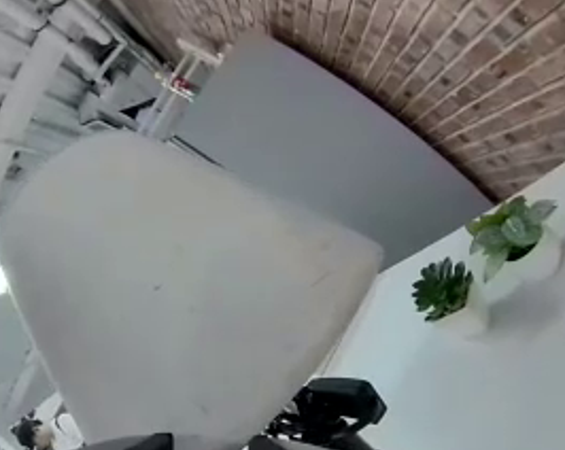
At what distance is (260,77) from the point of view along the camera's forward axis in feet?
3.76

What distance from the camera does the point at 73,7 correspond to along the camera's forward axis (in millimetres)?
1366

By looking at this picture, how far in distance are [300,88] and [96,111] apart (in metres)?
2.01

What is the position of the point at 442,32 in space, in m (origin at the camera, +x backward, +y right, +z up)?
(-0.726, 0.400, 0.467)

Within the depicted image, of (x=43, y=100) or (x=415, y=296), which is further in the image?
(x=43, y=100)

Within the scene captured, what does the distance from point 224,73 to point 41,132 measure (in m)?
2.01

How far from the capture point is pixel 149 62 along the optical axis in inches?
92.93

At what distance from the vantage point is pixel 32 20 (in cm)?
120.0

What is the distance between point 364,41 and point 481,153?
53.8 cm

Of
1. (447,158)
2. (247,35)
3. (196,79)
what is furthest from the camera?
(196,79)

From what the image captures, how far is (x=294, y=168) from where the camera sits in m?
1.15

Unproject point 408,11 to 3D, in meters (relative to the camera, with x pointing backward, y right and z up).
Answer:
(-0.734, 0.324, 0.523)

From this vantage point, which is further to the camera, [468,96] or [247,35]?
[247,35]

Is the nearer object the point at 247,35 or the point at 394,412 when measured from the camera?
the point at 394,412

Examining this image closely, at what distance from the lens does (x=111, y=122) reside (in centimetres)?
246.2

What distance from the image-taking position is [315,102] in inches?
45.24

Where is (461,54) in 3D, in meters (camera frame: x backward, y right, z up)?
(-0.749, 0.456, 0.428)

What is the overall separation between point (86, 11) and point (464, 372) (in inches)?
87.11

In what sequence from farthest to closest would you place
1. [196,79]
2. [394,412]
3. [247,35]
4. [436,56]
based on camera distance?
[196,79] → [247,35] → [436,56] → [394,412]

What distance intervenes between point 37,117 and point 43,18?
1062mm

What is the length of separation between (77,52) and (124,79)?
67.2 centimetres

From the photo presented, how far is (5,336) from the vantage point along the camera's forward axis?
9.640ft

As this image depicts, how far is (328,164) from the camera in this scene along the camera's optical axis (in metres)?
1.15
